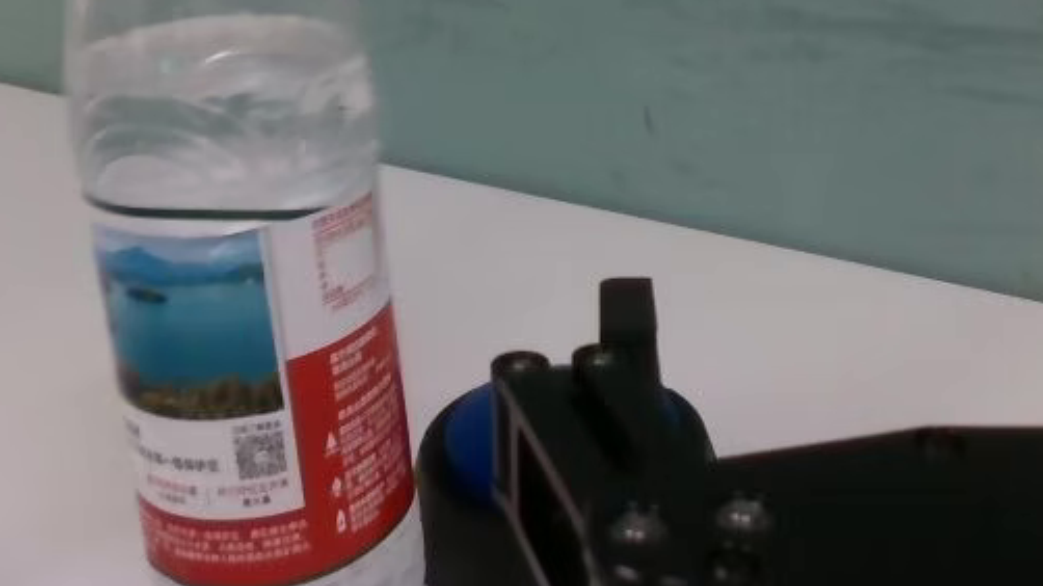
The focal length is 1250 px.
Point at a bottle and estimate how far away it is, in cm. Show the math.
Position in the image: (219, 86)
Endpoints: (78, 166), (376, 134)
Apparent span = √((376 − 78)² + (166 − 134)²) = 300 px
True span ≈ 6.1 cm
Distance from the camera = focal length × true span / apparent span = 1250 × 6.1 / 300 = 25.4 cm
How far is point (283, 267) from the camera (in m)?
0.261
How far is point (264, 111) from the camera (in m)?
0.256
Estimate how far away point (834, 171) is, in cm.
51.8
